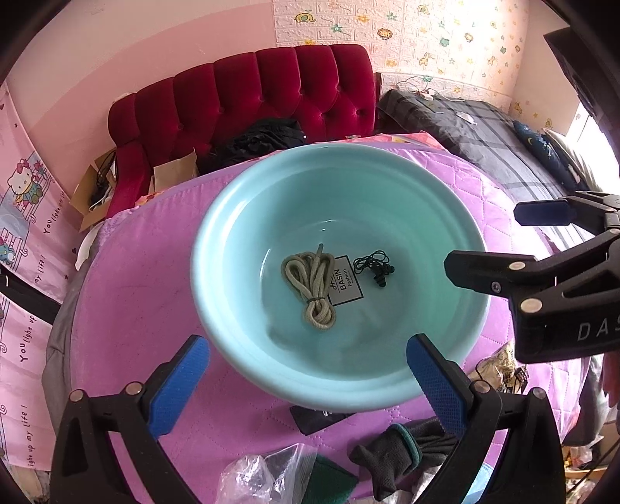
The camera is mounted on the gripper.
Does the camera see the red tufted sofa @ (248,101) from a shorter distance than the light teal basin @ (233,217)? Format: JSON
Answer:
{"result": false}
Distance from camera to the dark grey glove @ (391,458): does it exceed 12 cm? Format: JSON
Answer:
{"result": true}
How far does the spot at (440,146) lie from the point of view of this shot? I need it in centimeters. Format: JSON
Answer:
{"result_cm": 44.1}
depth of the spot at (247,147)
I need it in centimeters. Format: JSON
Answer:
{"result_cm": 78.9}
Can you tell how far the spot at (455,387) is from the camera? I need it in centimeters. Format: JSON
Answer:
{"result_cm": 6.3}
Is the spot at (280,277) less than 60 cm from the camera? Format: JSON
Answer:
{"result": true}
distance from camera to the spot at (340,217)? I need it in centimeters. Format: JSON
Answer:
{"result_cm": 30.2}
